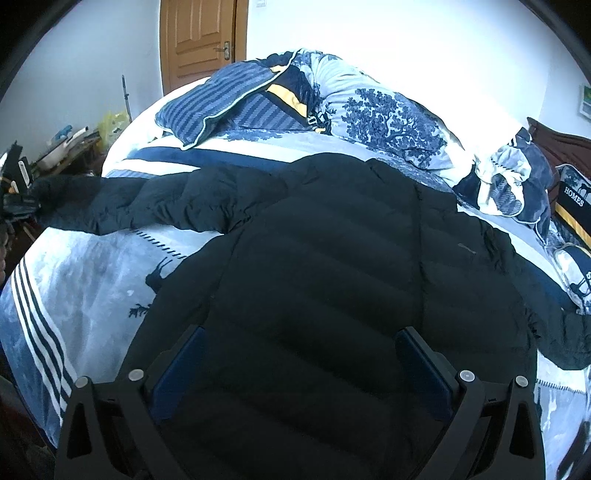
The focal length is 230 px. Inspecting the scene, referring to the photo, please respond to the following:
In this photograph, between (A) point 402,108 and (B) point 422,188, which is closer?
(B) point 422,188

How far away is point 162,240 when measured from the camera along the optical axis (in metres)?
0.314

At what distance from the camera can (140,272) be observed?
26.9cm

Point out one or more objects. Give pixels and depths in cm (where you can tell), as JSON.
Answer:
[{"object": "large black puffer jacket", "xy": [332, 266], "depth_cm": 25.3}, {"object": "wooden door", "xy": [201, 41]}]

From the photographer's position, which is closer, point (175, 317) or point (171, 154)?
point (175, 317)

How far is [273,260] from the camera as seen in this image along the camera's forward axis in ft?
0.831

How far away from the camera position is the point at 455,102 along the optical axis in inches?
18.24

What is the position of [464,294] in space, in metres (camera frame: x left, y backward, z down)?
(-0.217, -0.240, 0.044)

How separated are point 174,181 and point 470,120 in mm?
806

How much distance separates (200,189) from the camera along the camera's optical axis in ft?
0.999

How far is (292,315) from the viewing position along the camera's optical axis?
0.698ft

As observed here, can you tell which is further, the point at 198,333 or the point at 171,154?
the point at 171,154

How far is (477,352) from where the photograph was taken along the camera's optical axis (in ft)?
0.608

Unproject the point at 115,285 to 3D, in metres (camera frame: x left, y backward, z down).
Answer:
(0.264, -0.246, 0.035)

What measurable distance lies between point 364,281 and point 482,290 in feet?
0.634

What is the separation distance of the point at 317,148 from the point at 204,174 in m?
0.366

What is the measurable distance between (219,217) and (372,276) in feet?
0.709

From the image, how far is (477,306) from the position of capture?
0.227 metres
